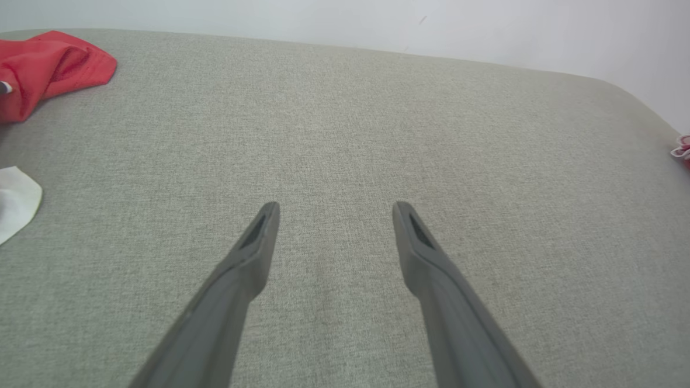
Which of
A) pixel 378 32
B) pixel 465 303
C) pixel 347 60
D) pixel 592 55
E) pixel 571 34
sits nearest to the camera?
pixel 465 303

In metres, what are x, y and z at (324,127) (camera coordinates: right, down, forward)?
(-0.017, -0.057, 0.245)

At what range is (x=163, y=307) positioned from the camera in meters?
0.148

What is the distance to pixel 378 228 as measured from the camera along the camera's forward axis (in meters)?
0.198

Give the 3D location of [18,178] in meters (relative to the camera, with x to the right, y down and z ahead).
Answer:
(-0.202, -0.009, 0.160)

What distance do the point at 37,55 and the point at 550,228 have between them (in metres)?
0.434

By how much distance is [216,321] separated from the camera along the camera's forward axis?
6.5 cm

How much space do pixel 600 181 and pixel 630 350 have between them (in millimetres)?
164

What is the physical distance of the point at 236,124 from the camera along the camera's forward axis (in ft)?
0.749

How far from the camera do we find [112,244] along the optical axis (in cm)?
15.8

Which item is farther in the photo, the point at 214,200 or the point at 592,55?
the point at 592,55

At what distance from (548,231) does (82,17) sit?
685mm

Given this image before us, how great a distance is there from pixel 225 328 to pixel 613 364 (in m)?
0.258

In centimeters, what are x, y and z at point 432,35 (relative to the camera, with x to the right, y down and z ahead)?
(17.4, -31.2, 55.3)

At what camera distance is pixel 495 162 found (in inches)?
10.46

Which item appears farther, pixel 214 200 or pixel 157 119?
pixel 157 119

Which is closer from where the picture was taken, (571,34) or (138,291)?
(138,291)

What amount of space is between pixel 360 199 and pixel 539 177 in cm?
18.1

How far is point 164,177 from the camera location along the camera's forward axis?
0.612 feet

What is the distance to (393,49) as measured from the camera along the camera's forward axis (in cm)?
55.8

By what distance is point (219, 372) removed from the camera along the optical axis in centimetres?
6.2

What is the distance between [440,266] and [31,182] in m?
0.239

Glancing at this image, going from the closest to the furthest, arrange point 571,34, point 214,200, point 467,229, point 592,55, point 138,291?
point 138,291 → point 214,200 → point 467,229 → point 571,34 → point 592,55
